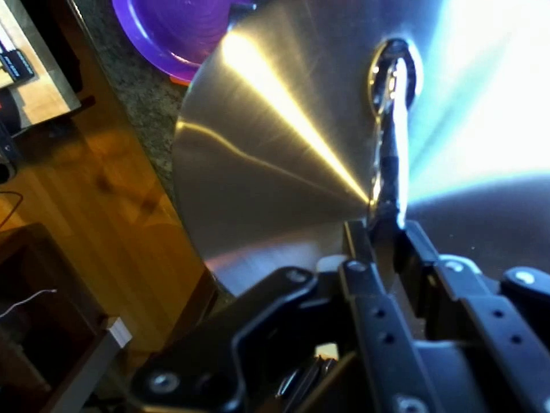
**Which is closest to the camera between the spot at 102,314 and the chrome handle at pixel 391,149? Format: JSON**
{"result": "chrome handle at pixel 391,149"}

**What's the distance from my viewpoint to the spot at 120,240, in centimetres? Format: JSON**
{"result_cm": 192.2}

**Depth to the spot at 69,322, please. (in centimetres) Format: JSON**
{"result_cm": 210.7}

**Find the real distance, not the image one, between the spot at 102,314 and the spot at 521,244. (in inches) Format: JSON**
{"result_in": 90.9}

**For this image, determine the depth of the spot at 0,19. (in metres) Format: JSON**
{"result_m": 0.576}

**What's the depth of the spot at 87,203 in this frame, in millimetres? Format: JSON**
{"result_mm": 1845}

